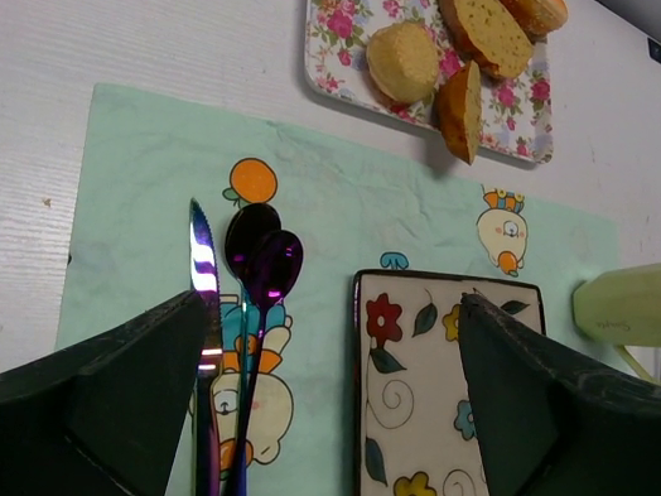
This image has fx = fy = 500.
Give a pixel on a larger flat slice, and its distance along the optical axis in cm. Not visible? Then just say 'None'. Answer: (483, 23), 47.7 centimetres
Find a brown bun. Give the pixel, then the depth in cm. Not visible? Then just say 'None'. Answer: (535, 0), 50.0 centimetres
distance from camera to the point at (360, 304)? Answer: 36.8 centimetres.
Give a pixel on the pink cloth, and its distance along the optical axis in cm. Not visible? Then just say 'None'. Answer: None
depth from camera for the round pale bun at pixel (404, 61)
Not visible? Then just say 'None'. Answer: 39.7 centimetres.
